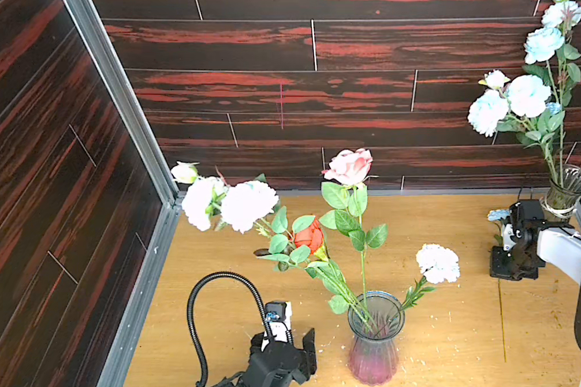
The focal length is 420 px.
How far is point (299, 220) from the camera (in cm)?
63.2
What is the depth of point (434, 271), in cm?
65.9
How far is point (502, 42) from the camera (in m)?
0.90
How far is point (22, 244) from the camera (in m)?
0.71
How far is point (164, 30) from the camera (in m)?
0.89
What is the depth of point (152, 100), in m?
1.01
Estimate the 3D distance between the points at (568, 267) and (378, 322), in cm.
33.3
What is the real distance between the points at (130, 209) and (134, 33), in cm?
40.7
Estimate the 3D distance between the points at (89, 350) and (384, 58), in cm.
88.8
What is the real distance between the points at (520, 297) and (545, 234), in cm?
31.7
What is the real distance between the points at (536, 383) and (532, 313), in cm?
16.6
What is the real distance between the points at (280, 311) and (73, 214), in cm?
49.0
